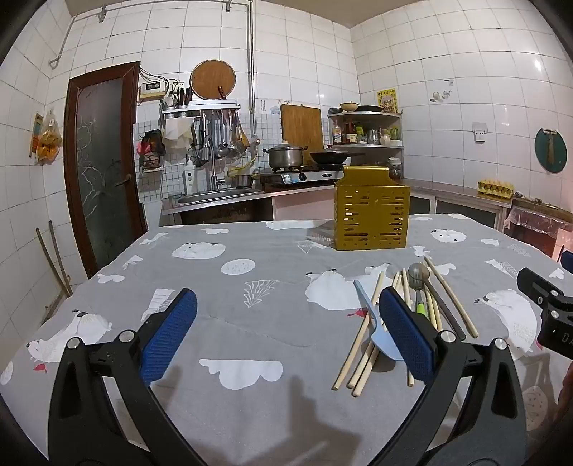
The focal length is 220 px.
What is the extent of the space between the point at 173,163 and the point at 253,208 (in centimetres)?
73.0

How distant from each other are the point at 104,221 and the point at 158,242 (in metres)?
1.322

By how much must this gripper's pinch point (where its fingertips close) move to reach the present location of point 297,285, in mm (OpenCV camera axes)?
(16, 48, 188)

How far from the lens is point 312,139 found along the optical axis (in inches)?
76.02

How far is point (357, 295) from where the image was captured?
280mm

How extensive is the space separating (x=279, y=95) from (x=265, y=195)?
3.585 feet

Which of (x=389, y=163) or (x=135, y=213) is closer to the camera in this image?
(x=135, y=213)

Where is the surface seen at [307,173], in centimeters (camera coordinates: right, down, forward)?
(13.9, -35.9, 142.1)

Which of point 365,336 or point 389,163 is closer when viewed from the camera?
point 365,336

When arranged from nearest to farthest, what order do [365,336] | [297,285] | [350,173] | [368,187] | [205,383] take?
1. [205,383]
2. [365,336]
3. [297,285]
4. [368,187]
5. [350,173]

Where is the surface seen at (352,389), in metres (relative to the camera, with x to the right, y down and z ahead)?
(0.055, 0.135, 0.144)

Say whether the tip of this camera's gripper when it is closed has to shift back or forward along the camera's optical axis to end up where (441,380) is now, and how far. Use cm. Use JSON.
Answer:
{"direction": "back", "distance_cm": 9.0}

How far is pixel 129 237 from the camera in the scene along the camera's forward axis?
4.577 ft

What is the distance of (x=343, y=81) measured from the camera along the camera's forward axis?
1.989 m

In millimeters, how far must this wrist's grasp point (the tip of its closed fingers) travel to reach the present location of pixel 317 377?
105

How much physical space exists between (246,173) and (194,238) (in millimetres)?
1261

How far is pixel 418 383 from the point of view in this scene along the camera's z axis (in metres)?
0.132

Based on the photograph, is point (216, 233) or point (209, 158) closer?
point (216, 233)

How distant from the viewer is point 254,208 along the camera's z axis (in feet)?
4.326

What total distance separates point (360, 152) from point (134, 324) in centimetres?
233.1

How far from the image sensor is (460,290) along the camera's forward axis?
24.8cm

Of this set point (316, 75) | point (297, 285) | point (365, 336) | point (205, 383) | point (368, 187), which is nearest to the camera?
point (205, 383)

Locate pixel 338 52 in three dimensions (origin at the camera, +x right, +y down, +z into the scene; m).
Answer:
(0.591, -1.999, 1.872)

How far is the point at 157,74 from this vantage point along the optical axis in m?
1.141

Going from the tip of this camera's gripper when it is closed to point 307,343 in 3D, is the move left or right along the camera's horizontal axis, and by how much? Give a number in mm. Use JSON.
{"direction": "right", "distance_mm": 21}

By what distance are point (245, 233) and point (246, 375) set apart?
0.404 m

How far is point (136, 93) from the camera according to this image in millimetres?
1111
